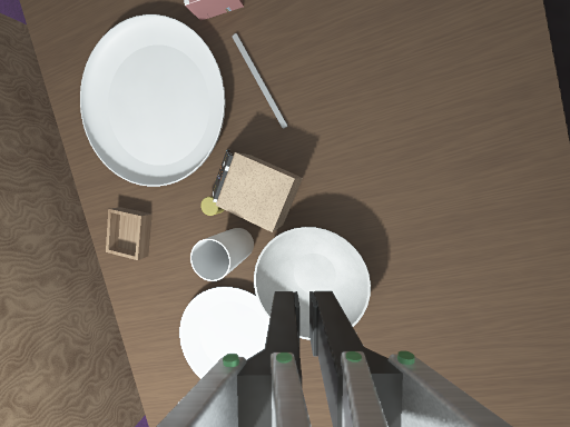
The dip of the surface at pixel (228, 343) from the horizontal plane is 0 degrees.
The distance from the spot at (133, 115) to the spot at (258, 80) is 23 centimeters.
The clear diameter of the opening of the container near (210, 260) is 6 centimeters.
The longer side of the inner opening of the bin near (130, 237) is 7 centimeters.
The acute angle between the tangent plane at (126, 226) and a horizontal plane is 0 degrees.
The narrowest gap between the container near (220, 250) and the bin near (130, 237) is 14 centimeters.
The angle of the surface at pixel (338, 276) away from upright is 81 degrees.
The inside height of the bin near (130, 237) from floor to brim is 2 centimeters.
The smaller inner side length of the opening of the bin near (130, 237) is 6 centimeters.
